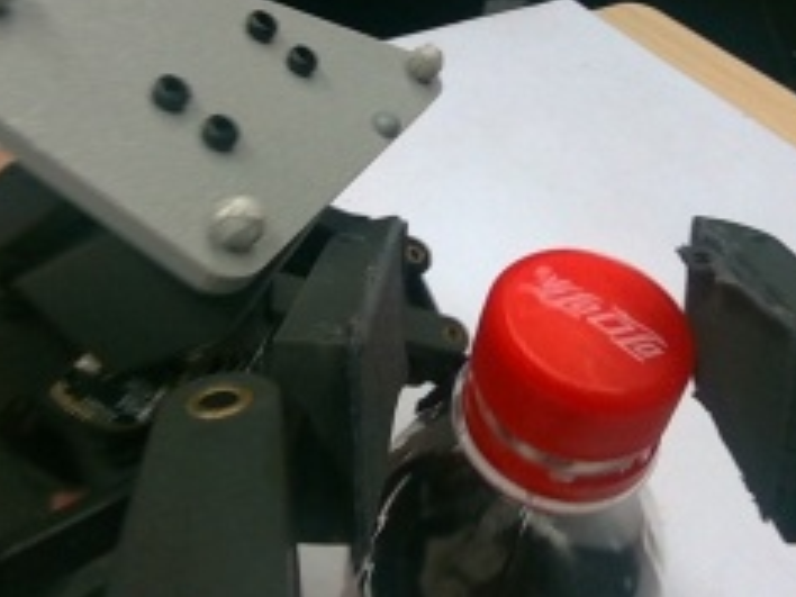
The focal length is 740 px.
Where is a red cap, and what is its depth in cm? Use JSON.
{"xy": [585, 352], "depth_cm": 8.5}
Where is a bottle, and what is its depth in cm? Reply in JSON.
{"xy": [514, 537], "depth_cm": 11.6}
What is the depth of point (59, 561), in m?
0.061
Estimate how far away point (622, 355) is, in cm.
8.6
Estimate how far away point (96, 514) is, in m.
0.063
